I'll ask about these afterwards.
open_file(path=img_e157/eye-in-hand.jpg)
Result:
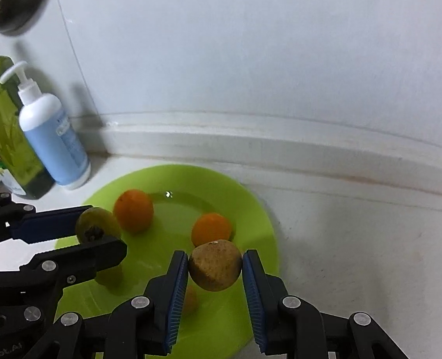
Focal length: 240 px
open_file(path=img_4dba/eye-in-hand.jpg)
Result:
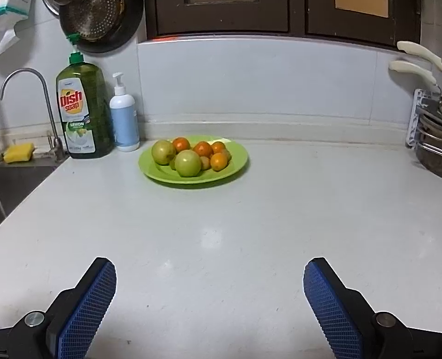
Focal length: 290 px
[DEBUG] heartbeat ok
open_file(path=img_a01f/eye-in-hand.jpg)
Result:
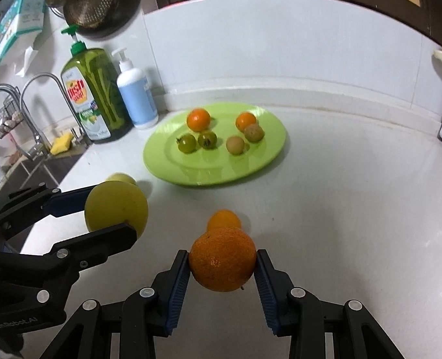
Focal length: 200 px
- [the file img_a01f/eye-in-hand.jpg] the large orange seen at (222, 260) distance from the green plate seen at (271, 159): 17 centimeters.
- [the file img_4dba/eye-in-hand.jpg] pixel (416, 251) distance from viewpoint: 34 centimeters.
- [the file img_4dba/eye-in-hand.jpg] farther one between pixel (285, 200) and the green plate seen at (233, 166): The green plate seen at (233, 166).
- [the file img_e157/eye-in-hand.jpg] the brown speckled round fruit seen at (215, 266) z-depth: 11 centimeters.
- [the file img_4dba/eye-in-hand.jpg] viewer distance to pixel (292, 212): 44 centimeters.
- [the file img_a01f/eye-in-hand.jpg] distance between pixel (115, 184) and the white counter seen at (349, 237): 22 centimeters.
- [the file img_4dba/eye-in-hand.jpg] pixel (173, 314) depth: 28 centimeters.
